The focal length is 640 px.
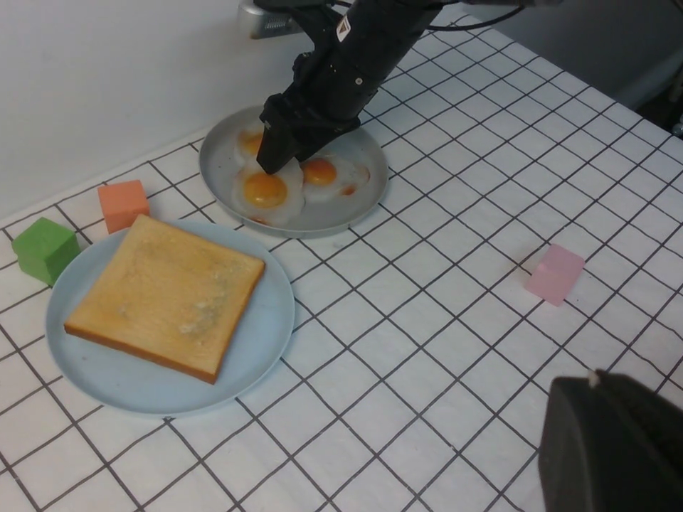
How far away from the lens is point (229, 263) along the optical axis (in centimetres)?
51.7

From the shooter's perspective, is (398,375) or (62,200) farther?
(62,200)

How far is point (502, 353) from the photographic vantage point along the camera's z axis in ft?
1.783

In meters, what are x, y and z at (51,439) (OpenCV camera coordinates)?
(-0.200, 0.127, 0.445)

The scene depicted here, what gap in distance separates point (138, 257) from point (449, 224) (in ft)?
0.999

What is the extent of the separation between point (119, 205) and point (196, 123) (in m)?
0.150

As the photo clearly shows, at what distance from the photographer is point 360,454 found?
46.7 centimetres

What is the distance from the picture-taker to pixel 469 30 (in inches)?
35.32

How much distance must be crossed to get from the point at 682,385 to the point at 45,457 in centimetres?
50.2

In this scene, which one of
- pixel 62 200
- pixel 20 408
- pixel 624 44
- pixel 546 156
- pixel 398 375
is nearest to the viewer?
pixel 20 408

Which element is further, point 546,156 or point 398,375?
point 546,156

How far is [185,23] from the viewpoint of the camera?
0.574m

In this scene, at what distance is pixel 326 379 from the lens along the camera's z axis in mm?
506

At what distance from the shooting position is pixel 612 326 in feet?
1.899

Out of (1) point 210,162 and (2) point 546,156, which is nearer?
(1) point 210,162

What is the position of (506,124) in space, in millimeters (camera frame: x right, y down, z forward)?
(195, -157, 766)

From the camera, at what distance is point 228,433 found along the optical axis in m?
0.465

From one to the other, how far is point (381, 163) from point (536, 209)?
0.552 feet

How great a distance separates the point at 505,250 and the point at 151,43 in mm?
377

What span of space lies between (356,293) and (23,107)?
1.017 ft

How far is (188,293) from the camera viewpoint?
0.487 meters

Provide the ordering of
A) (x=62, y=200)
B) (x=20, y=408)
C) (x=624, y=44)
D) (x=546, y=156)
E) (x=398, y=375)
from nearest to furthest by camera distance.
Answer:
1. (x=20, y=408)
2. (x=398, y=375)
3. (x=62, y=200)
4. (x=546, y=156)
5. (x=624, y=44)

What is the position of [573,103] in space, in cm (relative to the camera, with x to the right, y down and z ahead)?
(29.0, -19.1, 81.2)
